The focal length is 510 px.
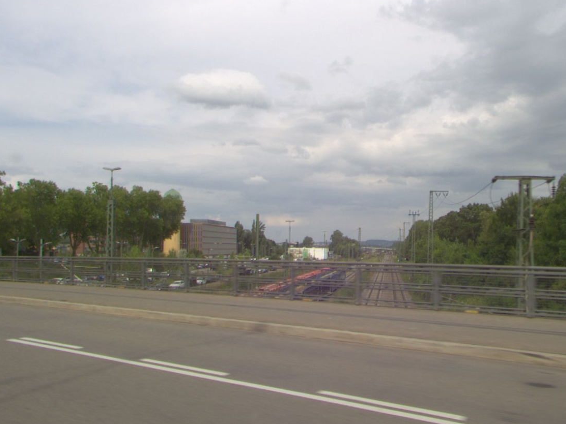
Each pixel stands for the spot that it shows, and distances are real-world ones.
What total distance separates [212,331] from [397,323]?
3601 mm

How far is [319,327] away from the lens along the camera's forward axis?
9375 mm

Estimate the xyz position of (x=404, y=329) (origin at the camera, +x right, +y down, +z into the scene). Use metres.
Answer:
(2.23, 2.06, 9.09)

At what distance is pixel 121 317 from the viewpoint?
1190cm

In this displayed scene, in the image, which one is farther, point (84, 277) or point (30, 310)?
point (84, 277)

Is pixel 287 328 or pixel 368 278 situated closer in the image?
pixel 287 328

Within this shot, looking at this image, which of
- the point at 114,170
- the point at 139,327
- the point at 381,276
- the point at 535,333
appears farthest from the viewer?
the point at 114,170

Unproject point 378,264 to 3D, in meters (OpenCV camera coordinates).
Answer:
(2.32, 1.24, 12.15)

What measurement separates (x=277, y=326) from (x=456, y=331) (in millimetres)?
3285

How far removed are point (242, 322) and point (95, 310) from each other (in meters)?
4.66

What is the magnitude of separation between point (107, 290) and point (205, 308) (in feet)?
20.2

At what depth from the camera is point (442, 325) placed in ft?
31.0

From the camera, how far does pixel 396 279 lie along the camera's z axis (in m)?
11.9

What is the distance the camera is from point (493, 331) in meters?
8.82

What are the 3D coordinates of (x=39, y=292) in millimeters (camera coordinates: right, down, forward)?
(-7419, 2408, 16312)

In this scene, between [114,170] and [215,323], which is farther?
[114,170]

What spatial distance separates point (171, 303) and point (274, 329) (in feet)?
15.4

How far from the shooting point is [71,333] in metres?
9.47

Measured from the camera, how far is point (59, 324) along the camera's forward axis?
10715 millimetres

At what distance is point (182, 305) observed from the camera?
12.8 meters

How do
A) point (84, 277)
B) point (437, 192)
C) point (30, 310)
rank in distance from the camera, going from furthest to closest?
point (437, 192)
point (84, 277)
point (30, 310)

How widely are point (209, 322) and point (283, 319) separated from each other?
154 centimetres

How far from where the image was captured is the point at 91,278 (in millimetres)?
19034
